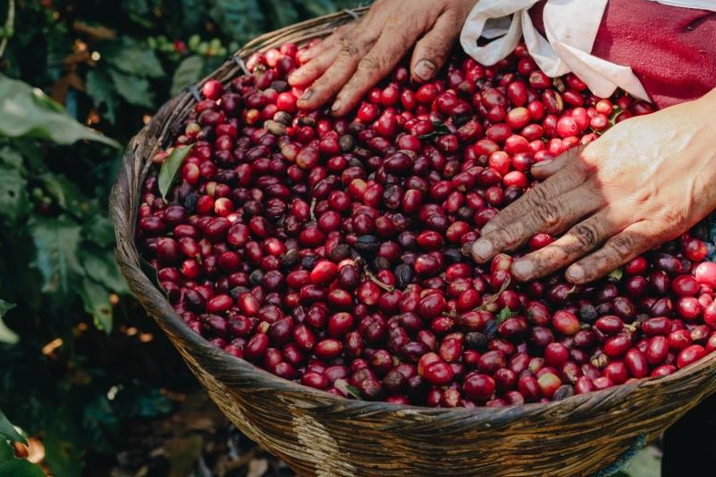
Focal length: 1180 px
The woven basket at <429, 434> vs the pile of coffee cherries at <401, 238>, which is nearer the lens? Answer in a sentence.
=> The woven basket is closer to the camera.
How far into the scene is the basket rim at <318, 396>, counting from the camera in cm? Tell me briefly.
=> Around 66.1 cm.
